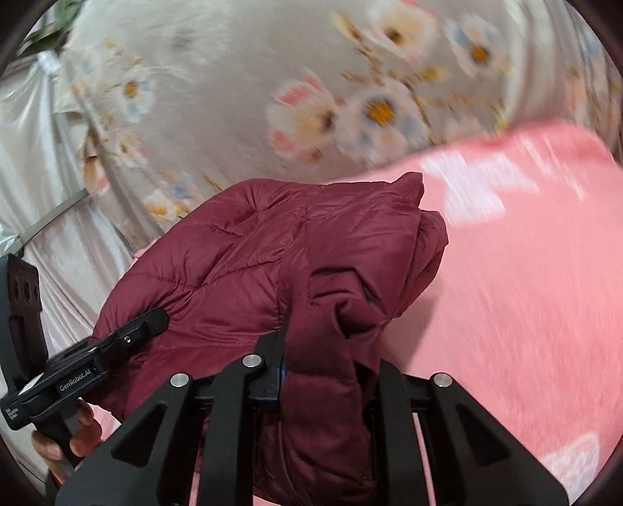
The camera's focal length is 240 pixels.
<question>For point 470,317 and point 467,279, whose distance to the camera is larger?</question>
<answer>Point 467,279.</answer>
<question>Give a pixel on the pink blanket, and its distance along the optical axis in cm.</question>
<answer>505,273, 20.7cm</answer>
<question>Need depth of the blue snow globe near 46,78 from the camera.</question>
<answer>No blue snow globe in this image.</answer>
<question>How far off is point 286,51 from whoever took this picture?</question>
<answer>35.1cm.</answer>
